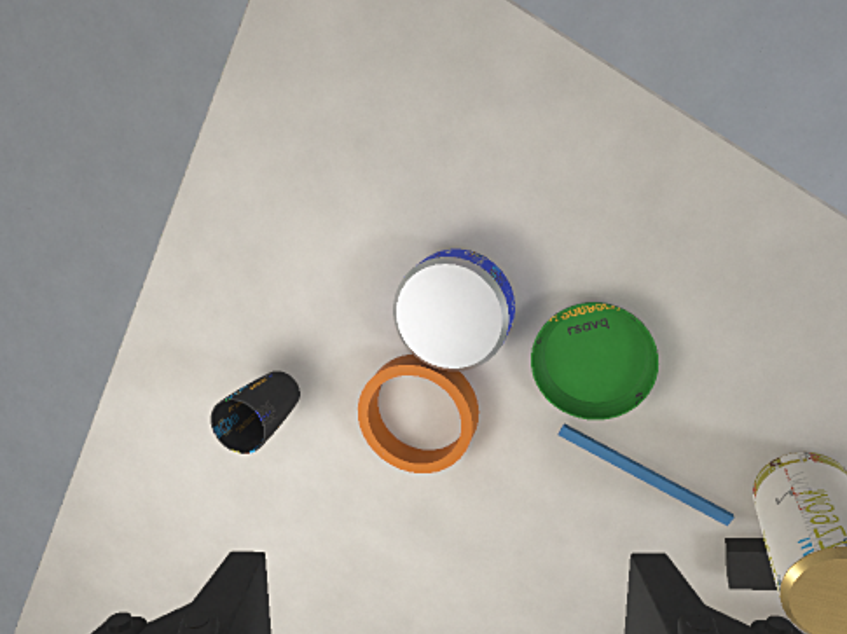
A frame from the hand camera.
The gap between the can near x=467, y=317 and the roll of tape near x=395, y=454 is 0.6 centimeters.
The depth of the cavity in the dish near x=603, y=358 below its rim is 1.3 centimeters.
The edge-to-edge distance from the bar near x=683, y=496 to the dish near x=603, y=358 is 1.7 centimeters.
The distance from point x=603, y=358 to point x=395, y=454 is 18.1 centimeters.
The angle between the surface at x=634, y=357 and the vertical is 90°.
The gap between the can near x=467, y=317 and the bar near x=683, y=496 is 7.9 centimeters.
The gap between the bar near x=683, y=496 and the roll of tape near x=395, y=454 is 6.3 centimeters.
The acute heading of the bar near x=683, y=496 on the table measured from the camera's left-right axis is 24°.
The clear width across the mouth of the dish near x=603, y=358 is 8.6 centimeters.
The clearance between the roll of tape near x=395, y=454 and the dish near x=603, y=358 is 5.3 centimeters.
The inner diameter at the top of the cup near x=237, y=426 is 4.4 centimeters.
